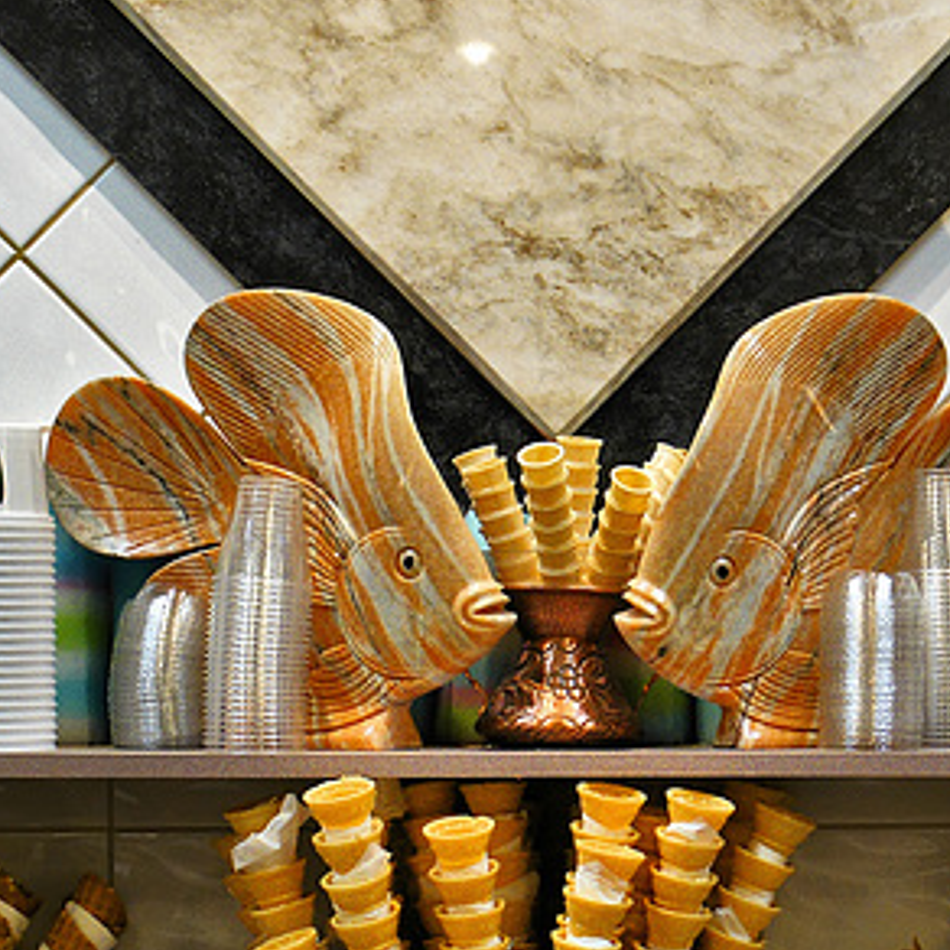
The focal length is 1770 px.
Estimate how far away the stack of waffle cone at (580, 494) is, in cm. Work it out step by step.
Endpoints: (562, 436), (583, 559)
Physical span ≈ 10.2 cm
Span in the image = sqrt((583 - 562)^2 + (559 - 436)^2) = 125 px
Depth = focal length * physical span / span in the image = 1770 * 10.2 / 125 = 144.4 cm
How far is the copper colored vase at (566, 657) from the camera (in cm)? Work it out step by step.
Endpoints: (556, 587), (556, 748)
Physical span ≈ 12.9 cm
Span in the image = 748 - 587 = 161 px
Depth = focal length * physical span / span in the image = 1770 * 12.9 / 161 = 141.8 cm
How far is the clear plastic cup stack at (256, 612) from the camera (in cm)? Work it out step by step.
Endpoints: (267, 471), (253, 753)
Physical span ≈ 21.8 cm
Span in the image = sqrt((267 - 253)^2 + (753 - 471)^2) = 282 px
Depth = focal length * physical span / span in the image = 1770 * 21.8 / 282 = 136.8 cm
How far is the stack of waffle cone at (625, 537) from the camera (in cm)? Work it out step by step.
Endpoints: (634, 467), (606, 591)
Physical span ≈ 10.2 cm
Span in the image = sqrt((634 - 606)^2 + (591 - 467)^2) = 127 px
Depth = focal length * physical span / span in the image = 1770 * 10.2 / 127 = 142.2 cm
